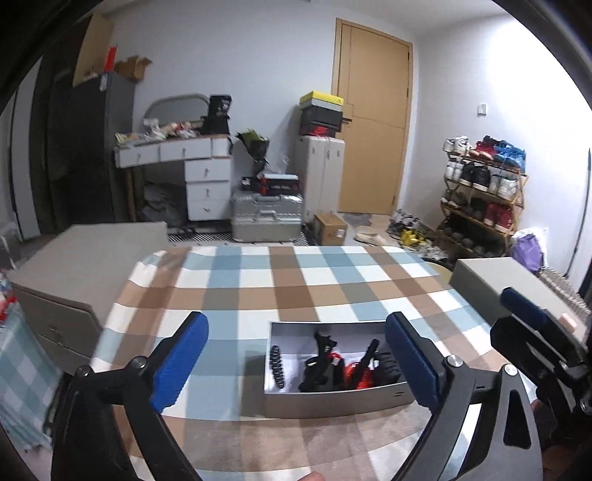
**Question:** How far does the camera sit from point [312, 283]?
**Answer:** Point [312, 283] is at a depth of 0.44m.

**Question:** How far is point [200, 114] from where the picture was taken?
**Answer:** The distance between the lens and point [200, 114] is 1.55m.

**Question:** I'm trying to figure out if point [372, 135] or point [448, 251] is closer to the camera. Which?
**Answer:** Of point [448, 251] and point [372, 135], the one nearer the lens is point [448, 251].

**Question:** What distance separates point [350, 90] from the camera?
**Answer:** Point [350, 90] sits 1.73m from the camera.

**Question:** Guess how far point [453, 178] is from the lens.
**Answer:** The camera is separated from point [453, 178] by 1.27m.

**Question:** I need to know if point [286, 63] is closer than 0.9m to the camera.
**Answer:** no

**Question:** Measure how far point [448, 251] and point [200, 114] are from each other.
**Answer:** The vector from point [448, 251] to point [200, 114] has a length of 2.29m.

